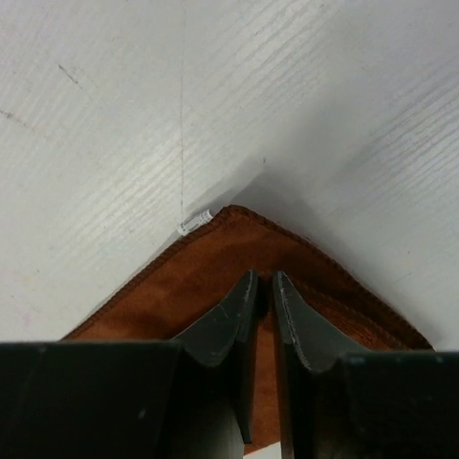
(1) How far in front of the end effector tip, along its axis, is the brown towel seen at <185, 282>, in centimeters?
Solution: 3.2 centimeters
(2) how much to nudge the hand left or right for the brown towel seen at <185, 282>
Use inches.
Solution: Left 1.8 inches
